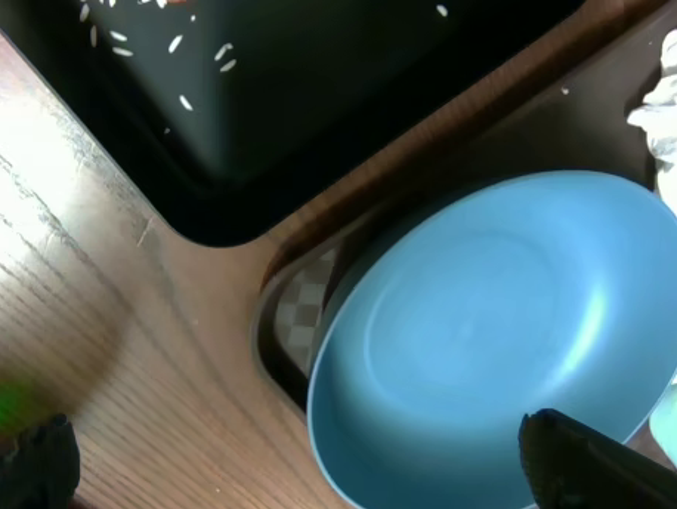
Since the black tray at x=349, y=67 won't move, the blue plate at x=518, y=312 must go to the left in the image to meet it.
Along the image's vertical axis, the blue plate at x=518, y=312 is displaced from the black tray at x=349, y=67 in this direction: down.
